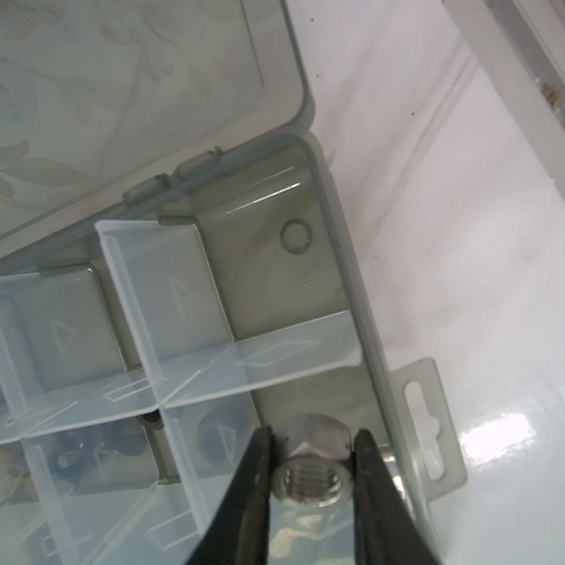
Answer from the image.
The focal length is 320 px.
more remote of the silver nut @ <312, 475> and the box lid = box lid
distance the silver nut @ <312, 475> to the box lid @ <36, 104> (inches) = 9
